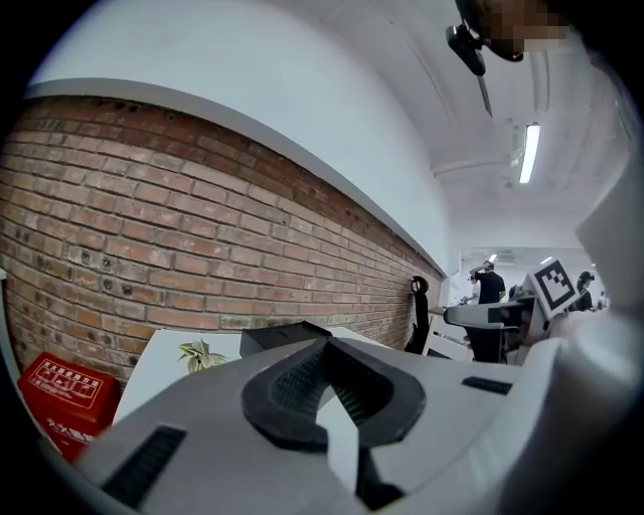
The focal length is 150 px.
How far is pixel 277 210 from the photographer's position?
1.833 feet

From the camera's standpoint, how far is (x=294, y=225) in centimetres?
60.8

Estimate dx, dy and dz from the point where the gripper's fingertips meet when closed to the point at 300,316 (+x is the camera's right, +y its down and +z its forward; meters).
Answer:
(-0.108, 0.196, 0.518)

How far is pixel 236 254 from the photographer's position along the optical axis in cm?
47.0

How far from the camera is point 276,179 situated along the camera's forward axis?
21.60 inches

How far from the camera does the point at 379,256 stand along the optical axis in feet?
3.38

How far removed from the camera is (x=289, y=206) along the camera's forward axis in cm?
59.1

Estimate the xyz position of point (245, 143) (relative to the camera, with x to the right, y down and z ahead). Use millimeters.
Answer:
(-297, -439, 456)

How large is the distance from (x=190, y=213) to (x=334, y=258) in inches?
24.33

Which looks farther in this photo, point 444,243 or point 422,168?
point 444,243

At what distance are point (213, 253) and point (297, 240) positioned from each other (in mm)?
316

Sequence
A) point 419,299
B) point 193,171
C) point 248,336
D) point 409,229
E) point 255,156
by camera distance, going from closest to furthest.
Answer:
point 248,336 < point 193,171 < point 255,156 < point 409,229 < point 419,299

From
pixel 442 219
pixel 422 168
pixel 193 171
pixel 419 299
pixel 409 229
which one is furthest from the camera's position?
pixel 442 219

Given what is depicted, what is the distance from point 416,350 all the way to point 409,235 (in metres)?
1.04

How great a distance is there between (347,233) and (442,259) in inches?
84.88

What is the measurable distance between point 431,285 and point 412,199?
1.69m

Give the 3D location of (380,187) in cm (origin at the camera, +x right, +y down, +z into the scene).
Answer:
(32.5, -40.5, 78.5)

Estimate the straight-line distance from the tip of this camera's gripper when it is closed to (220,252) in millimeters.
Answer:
477

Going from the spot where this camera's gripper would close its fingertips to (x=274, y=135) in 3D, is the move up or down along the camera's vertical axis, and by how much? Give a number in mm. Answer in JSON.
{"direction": "up", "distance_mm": 465}

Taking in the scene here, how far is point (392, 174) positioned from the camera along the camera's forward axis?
89.6 centimetres

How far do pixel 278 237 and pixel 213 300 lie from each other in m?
0.32

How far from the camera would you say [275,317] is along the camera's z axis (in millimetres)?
556

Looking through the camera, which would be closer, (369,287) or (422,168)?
(369,287)

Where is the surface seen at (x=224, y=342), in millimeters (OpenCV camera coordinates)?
(-305, 260, 386)

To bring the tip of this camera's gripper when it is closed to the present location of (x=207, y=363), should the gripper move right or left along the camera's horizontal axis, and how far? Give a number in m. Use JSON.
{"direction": "left", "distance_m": 0.216}

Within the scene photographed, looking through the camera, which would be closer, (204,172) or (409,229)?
(204,172)

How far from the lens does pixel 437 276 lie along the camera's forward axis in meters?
2.45
